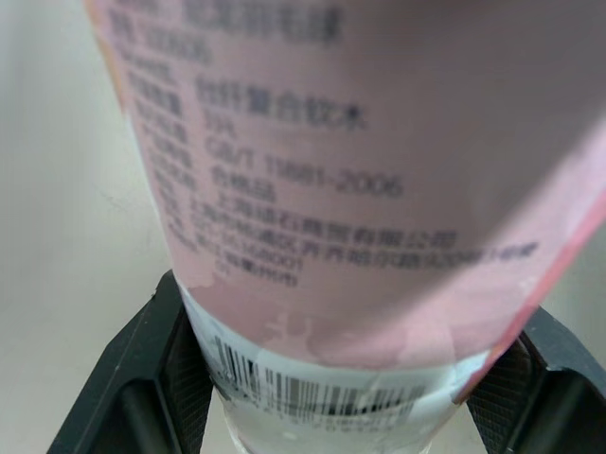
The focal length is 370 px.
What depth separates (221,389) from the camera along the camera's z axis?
0.233 feet

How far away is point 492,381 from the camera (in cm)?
6.8

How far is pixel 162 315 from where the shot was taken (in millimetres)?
66

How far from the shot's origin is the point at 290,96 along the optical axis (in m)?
0.04

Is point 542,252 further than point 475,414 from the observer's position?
No

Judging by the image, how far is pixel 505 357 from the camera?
0.214 feet

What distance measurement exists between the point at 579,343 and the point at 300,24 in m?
0.07

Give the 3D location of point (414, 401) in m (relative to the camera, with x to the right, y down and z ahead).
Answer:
(0.017, 0.028, 0.058)

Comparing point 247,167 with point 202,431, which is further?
point 202,431

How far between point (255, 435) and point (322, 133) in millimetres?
62

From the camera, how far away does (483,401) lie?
71 mm

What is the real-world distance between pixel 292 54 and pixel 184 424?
63mm

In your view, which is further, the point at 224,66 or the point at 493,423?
the point at 493,423

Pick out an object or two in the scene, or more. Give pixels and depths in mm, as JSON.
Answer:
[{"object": "tube", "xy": [331, 188], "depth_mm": 40}]

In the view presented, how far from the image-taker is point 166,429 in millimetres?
62

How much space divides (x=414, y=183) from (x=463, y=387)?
43 mm

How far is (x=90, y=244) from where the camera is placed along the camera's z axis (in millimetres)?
115

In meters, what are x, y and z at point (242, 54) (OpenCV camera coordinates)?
(-0.006, -0.017, 0.036)
